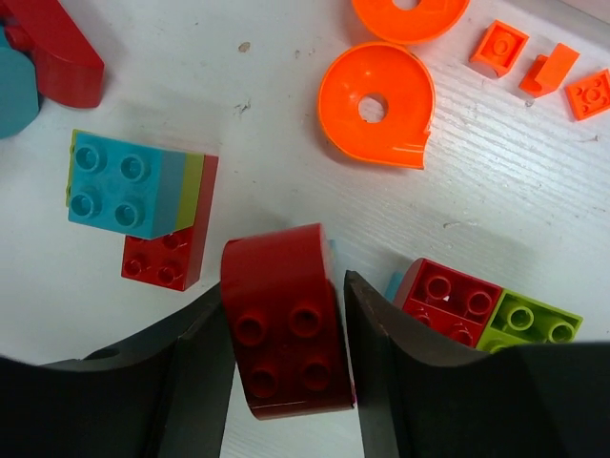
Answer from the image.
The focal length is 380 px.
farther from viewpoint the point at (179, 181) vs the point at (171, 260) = point at (171, 260)
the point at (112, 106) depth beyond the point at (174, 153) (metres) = 0.048
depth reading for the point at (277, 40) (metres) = 0.169
